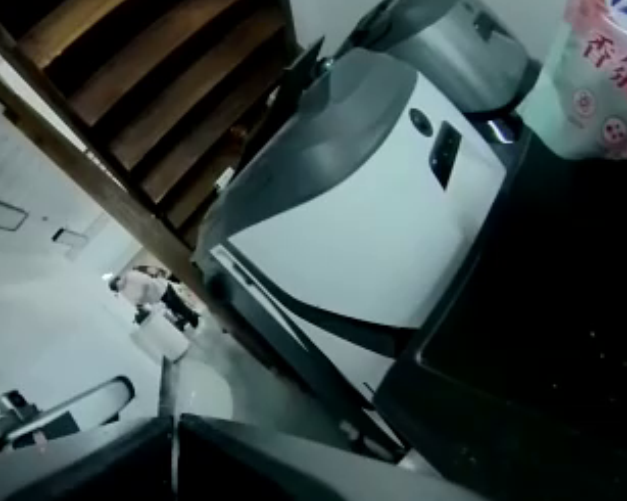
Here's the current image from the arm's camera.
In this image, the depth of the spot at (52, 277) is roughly 279 cm.
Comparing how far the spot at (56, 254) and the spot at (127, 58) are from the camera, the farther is the spot at (56, 254).
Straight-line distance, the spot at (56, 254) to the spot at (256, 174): 462 cm.
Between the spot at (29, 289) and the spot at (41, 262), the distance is 99 cm.
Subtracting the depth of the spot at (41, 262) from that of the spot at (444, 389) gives -259 cm.
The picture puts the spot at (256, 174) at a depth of 50 cm.
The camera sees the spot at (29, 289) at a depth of 211 cm.
